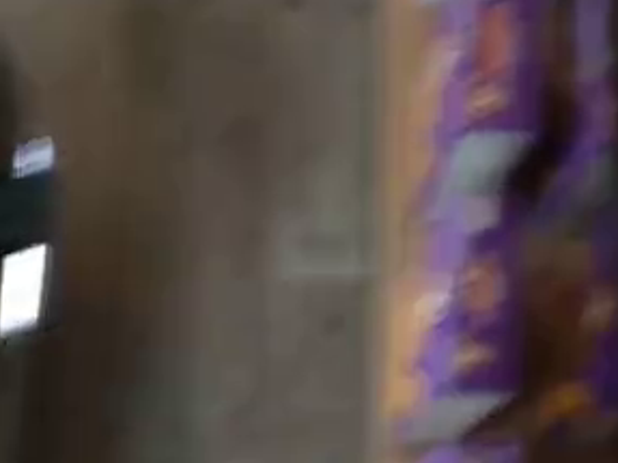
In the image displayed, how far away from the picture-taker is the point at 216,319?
1.114 metres

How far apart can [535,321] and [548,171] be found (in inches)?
5.03

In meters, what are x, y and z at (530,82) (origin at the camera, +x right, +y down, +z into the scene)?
(0.156, -0.104, 0.900)

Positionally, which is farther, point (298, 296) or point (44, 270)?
point (298, 296)

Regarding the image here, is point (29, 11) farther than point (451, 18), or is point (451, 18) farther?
point (29, 11)

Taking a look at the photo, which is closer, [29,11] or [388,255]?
[388,255]

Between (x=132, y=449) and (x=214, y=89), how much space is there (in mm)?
327

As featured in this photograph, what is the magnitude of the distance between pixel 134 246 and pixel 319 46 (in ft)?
0.838

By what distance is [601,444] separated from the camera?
39.50 inches

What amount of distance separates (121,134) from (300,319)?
22.9cm

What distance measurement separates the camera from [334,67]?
1.202 metres

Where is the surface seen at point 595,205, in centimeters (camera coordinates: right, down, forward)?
(22.4, -2.0, 100.0)

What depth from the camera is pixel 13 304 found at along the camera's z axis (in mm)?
767

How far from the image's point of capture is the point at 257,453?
108.0 centimetres

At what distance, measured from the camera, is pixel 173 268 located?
3.693ft

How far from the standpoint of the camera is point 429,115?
3.290ft

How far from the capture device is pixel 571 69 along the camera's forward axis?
3.163 feet

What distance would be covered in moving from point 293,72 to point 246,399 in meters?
0.306

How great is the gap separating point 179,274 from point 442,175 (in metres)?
0.275

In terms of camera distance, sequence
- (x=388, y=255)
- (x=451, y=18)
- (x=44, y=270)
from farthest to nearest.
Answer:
(x=388, y=255) > (x=451, y=18) > (x=44, y=270)

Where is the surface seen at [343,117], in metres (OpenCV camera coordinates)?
(0.031, -0.104, 1.185)

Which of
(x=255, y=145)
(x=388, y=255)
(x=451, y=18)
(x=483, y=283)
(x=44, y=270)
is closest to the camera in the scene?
(x=44, y=270)

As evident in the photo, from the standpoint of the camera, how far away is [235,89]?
3.889ft
